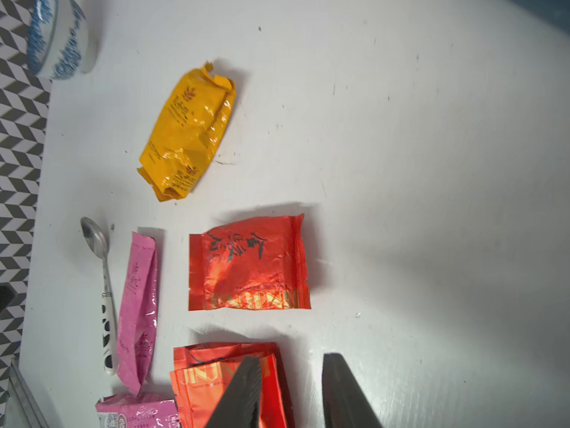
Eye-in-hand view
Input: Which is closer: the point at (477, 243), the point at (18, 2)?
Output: point at (477, 243)
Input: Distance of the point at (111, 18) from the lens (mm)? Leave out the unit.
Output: 326
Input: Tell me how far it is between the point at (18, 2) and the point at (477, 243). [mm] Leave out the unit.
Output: 724
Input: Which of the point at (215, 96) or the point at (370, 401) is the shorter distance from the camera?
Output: point at (370, 401)
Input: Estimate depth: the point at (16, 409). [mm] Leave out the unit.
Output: 418
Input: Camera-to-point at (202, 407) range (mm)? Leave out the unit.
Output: 170
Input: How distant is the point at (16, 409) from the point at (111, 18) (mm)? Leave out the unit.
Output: 649
